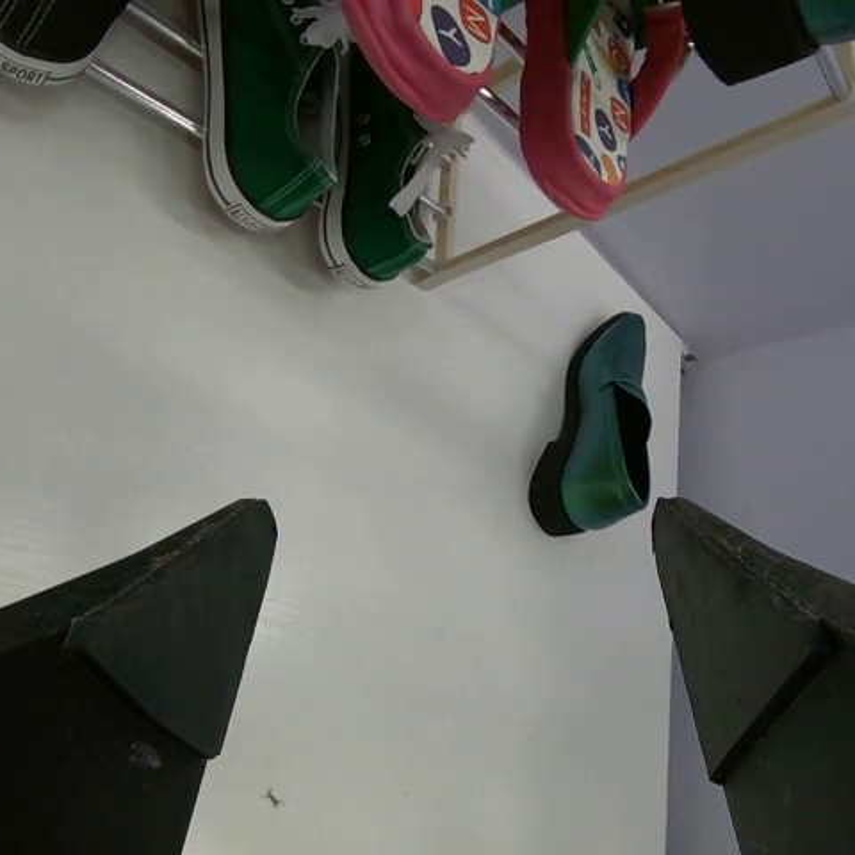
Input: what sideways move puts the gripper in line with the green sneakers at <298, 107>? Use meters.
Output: left: 0.116 meters
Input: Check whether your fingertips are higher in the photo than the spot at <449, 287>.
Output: no
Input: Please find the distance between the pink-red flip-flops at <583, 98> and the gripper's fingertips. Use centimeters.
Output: roughly 33.6 centimeters
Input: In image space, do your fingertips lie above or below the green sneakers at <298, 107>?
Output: below
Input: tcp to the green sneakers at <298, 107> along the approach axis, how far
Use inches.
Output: roughly 14.4 inches
